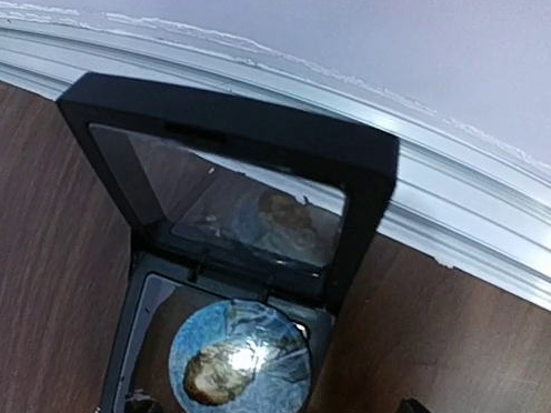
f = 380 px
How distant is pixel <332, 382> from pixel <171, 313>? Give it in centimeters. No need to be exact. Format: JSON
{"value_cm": 6}
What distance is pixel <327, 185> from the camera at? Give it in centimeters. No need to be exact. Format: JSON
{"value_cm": 6}
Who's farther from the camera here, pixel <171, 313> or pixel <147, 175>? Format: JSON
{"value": "pixel <171, 313>"}
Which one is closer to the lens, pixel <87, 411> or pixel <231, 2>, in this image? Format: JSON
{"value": "pixel <87, 411>"}
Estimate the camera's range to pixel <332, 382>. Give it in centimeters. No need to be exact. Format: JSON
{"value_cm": 11}
